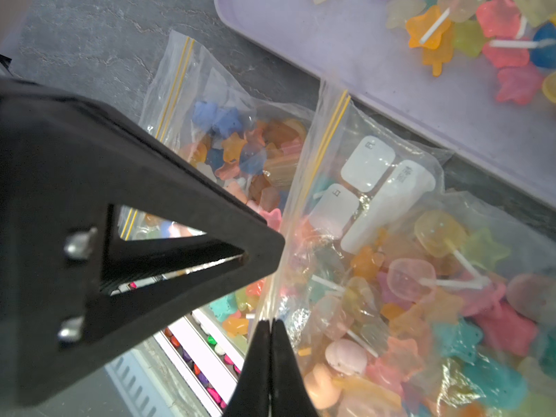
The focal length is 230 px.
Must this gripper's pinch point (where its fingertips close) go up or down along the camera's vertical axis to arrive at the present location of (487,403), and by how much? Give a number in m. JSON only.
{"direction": "down", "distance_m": 0.037}

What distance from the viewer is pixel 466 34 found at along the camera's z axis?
0.434 ft

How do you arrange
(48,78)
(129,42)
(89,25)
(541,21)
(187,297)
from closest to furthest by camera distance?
(187,297), (541,21), (129,42), (89,25), (48,78)

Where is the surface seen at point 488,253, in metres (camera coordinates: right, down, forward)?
(0.103, 0.020, 0.121)

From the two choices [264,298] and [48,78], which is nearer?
[264,298]

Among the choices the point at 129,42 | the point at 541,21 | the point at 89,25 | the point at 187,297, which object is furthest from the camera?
the point at 89,25

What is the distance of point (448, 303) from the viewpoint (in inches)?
4.72

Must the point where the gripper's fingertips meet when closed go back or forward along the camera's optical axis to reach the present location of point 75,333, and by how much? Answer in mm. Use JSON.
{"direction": "back", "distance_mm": 43}

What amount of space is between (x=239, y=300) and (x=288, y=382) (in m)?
0.103

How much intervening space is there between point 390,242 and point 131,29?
304 millimetres

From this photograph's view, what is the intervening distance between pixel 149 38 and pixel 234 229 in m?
0.251

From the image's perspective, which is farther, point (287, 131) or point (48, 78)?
point (48, 78)

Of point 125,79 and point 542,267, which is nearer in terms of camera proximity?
point 542,267

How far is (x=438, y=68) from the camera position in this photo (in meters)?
0.141

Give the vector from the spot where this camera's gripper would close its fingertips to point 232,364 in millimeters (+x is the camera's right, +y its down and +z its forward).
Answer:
(-33, 68, 93)

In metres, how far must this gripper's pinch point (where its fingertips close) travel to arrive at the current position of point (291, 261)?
0.051

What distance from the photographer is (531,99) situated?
13.0 centimetres

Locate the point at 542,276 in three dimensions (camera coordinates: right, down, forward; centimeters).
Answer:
(12.8, 3.1, 12.1)

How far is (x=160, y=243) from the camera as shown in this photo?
8.9 centimetres

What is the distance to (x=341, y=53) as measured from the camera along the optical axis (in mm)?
162

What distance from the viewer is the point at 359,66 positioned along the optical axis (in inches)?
6.23

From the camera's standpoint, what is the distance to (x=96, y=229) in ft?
0.155

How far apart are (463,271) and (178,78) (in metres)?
0.221

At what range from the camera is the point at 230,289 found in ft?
0.277

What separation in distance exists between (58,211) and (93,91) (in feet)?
0.968

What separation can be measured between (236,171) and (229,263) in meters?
0.092

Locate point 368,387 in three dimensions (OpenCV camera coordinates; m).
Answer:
(0.048, 0.089, 0.130)
